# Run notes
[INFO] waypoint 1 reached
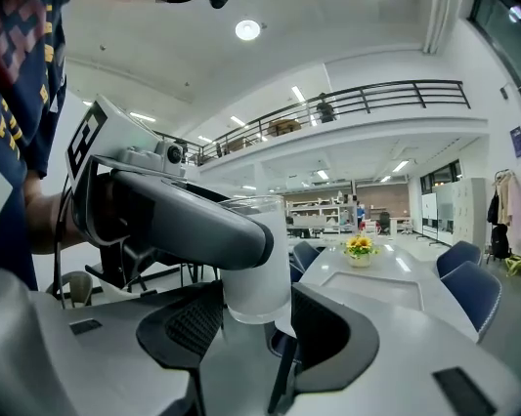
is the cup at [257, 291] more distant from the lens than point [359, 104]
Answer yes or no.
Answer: no
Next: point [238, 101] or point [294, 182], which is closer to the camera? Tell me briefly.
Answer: In the depth comparison of point [238, 101] and point [294, 182], the closer one is point [294, 182].
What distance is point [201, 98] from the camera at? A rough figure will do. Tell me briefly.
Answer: From the lens, point [201, 98] is about 4.3 metres away.
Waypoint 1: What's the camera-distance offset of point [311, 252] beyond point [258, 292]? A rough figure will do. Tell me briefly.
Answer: The depth of point [311, 252] exceeds that of point [258, 292] by 1.1 metres.
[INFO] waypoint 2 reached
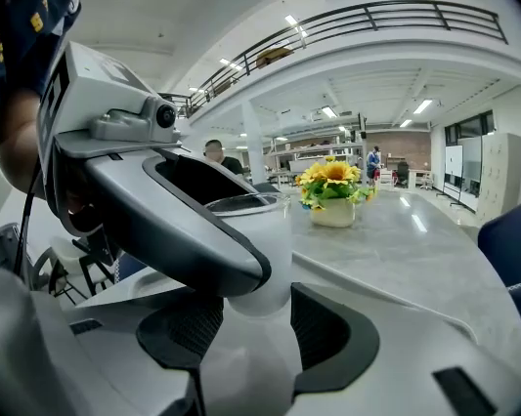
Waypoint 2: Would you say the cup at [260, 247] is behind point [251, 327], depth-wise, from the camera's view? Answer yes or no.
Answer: no
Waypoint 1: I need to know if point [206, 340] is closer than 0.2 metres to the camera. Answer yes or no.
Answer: yes
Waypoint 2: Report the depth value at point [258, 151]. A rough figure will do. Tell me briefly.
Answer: Point [258, 151] has a depth from the camera of 3.1 metres.
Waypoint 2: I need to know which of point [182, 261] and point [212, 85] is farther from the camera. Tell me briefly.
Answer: Out of point [182, 261] and point [212, 85], the one further from the camera is point [212, 85].
